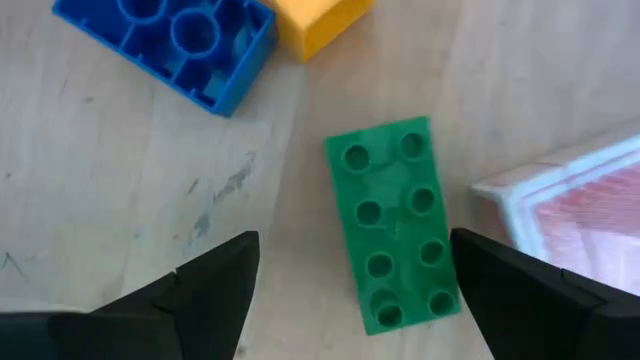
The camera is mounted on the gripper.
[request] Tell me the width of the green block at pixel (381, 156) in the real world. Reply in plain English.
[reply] My estimate is 29 millimetres.
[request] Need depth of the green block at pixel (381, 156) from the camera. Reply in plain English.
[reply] About 90 millimetres from the camera.
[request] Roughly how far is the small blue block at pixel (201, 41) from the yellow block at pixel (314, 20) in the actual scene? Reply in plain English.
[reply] Around 35 millimetres.
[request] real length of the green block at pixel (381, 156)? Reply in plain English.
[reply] My estimate is 60 millimetres.
